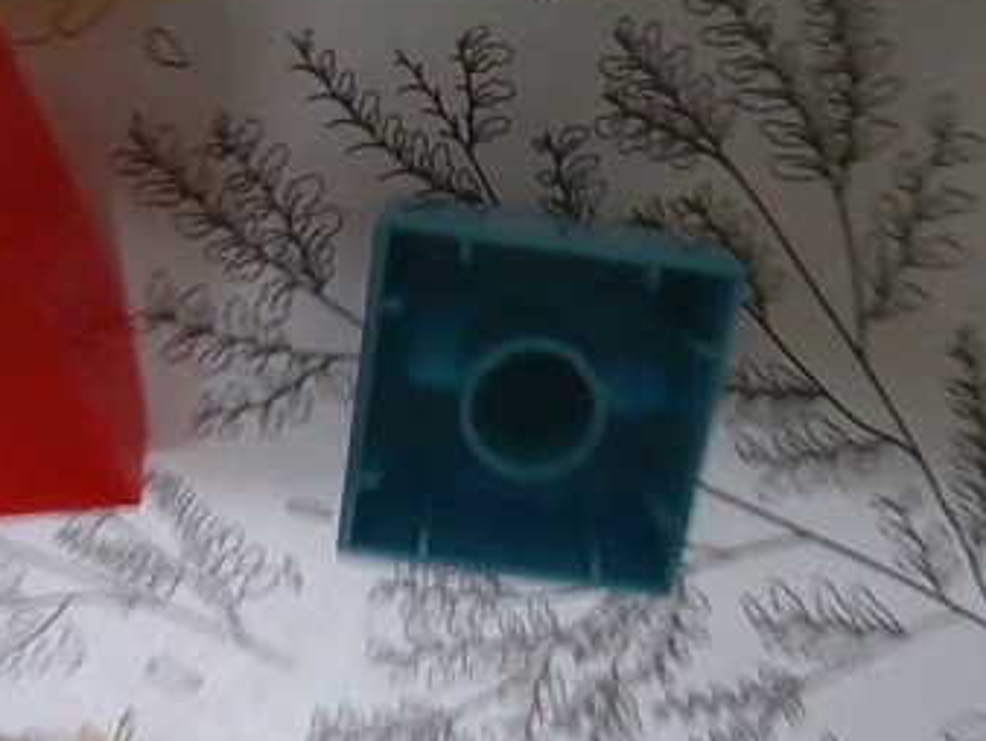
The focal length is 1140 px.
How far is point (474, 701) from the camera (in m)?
0.135
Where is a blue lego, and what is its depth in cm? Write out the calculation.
Position in the image: (541, 380)
Opposite edges: (363, 371), (710, 423)
Apparent size = sqrt((710 - 363)**2 + (423 - 371)**2) = 351 px
Real size ~ 3.2 cm
Depth = focal length * real size / apparent size = 1140 * 3.2 / 351 = 10.4 cm
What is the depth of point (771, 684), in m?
0.133
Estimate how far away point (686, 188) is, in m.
0.116
